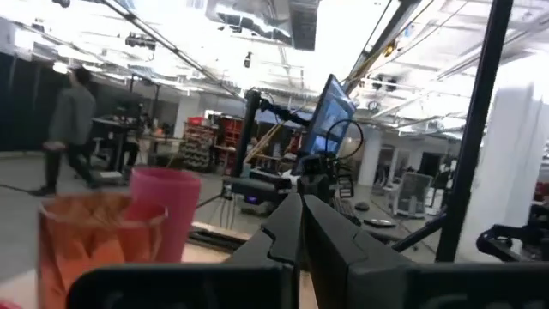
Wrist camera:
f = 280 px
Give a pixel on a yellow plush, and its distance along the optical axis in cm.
Not in this picture

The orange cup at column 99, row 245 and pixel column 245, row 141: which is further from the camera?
pixel column 245, row 141

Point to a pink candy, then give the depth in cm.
Not in view

